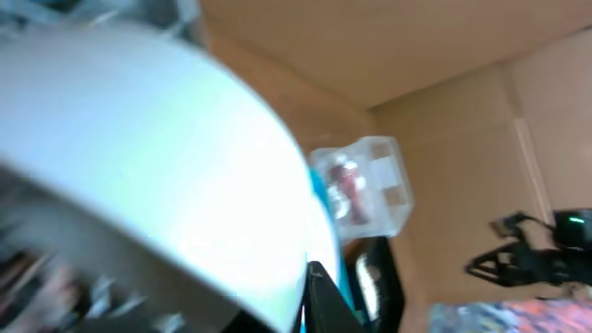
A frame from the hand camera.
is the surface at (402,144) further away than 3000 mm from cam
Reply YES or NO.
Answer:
NO
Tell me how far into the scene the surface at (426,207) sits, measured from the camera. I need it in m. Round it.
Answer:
1.13 m
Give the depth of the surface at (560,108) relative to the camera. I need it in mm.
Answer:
933 mm
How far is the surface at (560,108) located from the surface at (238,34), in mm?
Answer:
1035 mm
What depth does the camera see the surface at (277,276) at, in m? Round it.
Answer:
0.07 m
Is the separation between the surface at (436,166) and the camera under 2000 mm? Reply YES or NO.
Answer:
YES
